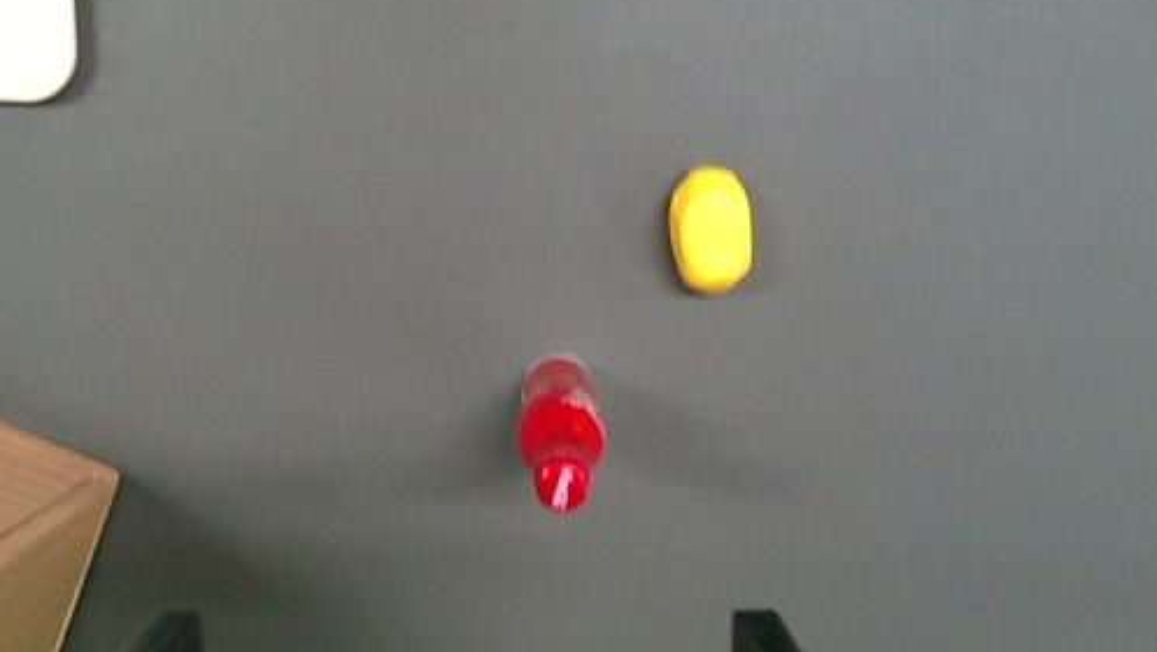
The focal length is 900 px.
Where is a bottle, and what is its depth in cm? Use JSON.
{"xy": [562, 434], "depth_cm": 49.1}
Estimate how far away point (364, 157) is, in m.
0.609
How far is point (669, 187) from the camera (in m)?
0.610
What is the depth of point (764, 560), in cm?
66.0
